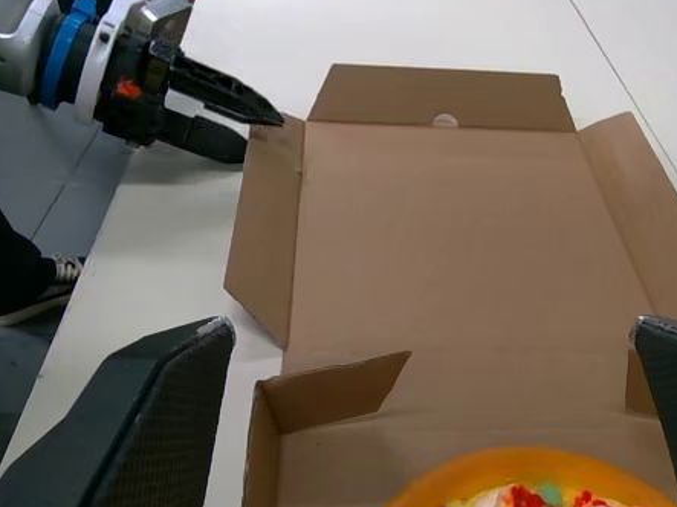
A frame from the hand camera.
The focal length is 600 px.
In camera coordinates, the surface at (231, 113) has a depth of 39.4 centimetres.
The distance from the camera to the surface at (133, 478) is 6.5 centimetres.
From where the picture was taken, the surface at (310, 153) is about 42.8 centimetres away.
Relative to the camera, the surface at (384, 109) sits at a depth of 44.9 centimetres.
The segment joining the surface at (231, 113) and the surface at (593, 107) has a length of 29.2 centimetres.
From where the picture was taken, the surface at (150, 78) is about 36.3 centimetres away.
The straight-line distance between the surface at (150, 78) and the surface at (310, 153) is 11.5 centimetres.
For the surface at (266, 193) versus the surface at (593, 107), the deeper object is the surface at (593, 107).
